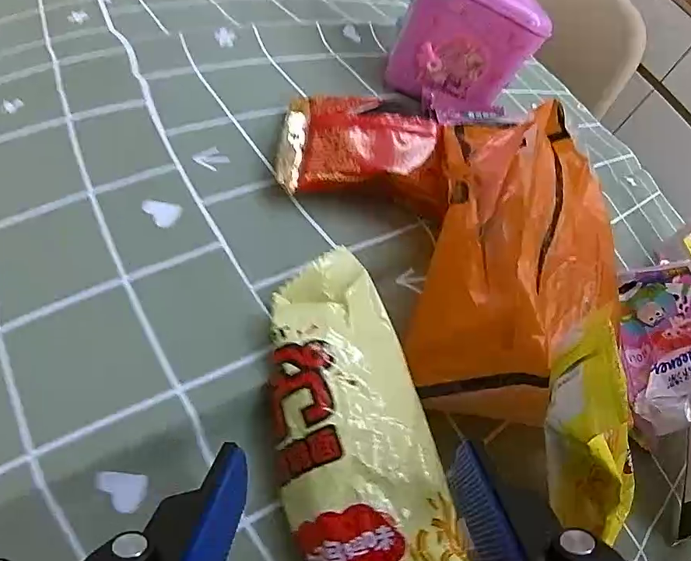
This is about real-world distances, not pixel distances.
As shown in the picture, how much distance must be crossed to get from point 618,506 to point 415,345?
84 millimetres

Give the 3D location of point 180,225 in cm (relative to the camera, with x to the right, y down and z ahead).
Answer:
(-6.3, -2.2, 17.4)

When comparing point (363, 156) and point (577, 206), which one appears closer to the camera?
point (577, 206)

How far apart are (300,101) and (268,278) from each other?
0.095 metres

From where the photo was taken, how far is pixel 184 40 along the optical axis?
9.81 inches

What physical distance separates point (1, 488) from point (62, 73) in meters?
0.201

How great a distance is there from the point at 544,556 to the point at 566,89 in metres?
0.491

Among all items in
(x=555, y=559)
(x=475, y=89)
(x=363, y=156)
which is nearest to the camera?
(x=555, y=559)

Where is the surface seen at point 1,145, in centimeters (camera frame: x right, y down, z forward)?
(-15.1, -6.5, 16.5)

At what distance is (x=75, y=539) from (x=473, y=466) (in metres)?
0.110

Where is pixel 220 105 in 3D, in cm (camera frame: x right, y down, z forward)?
(-6.2, -8.9, 22.5)

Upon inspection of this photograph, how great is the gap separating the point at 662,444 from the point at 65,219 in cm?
30.7

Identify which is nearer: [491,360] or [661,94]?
[491,360]

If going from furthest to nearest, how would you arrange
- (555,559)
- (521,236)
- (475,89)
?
(475,89) > (521,236) > (555,559)

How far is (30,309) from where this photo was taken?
0.136 metres

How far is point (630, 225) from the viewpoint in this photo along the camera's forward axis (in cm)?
32.3

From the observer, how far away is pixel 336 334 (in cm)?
14.3

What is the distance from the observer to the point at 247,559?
4.72 inches

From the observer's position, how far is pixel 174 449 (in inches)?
5.08

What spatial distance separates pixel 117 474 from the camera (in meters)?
0.118

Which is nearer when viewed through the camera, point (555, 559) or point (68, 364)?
point (555, 559)

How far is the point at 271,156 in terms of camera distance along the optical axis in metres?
0.215

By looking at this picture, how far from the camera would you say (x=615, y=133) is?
0.950m
